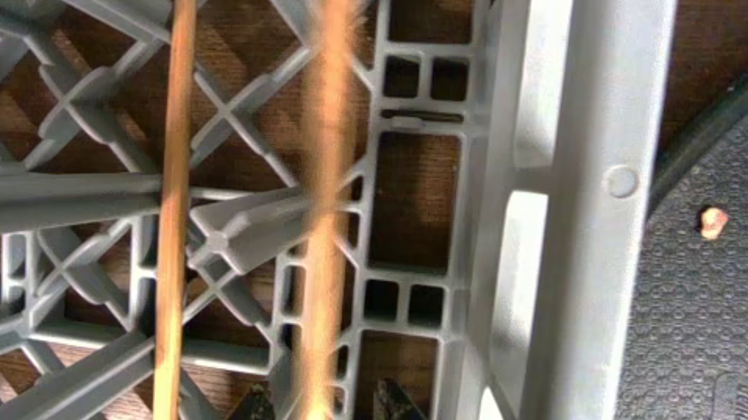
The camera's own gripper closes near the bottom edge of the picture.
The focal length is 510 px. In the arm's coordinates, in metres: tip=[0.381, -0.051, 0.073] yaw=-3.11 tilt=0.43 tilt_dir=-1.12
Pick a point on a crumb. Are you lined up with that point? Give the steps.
Crumb: at (712, 224)
Where the gripper would land: (360, 325)
Error right in the picture: about 0.102 m
Error up in the picture: about 0.032 m
Picture right, in the arm's axes = (cos(yaw), sin(yaw)) = (cos(-3.11), sin(-3.11)) = (-1.000, -0.032)
Picture up, in the arm's axes = (-sin(yaw), cos(yaw)) = (0.032, -1.000)
Move = error right * picture right + error up * picture up = 0.102 * (-1.000, -0.032) + 0.032 * (0.032, -1.000) = (-0.101, -0.035) m
Goal = tip + move = (0.381, -0.051) + (-0.101, -0.035) = (0.280, -0.086) m
Distance to move = sqrt((-0.101)^2 + (-0.035)^2) = 0.107 m
Lined up (within 0.02 m)? 0.107 >= 0.02, so no
